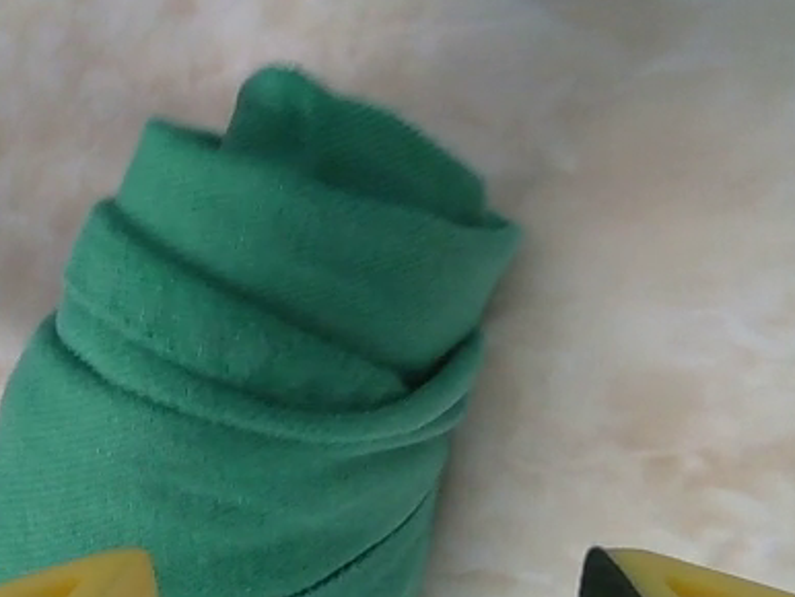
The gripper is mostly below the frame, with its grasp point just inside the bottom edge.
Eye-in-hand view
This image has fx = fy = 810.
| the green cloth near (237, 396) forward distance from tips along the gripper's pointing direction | 5.9 centimetres |
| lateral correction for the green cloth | 2.5 centimetres to the left |
